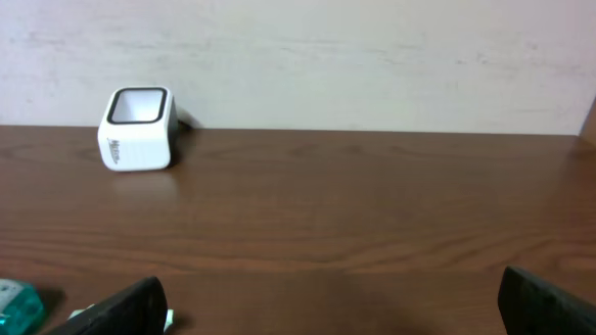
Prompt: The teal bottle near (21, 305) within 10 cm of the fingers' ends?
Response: no

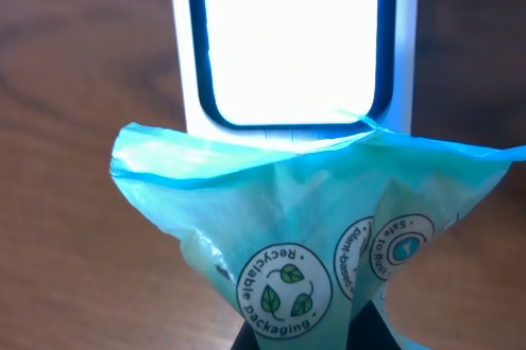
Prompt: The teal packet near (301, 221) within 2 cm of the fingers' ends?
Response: no

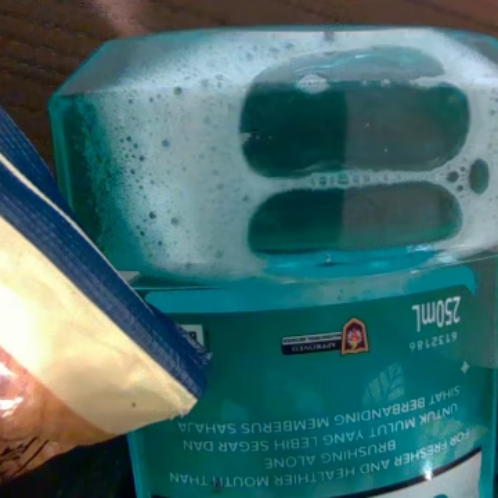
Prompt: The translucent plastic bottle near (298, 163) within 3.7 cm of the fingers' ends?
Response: no

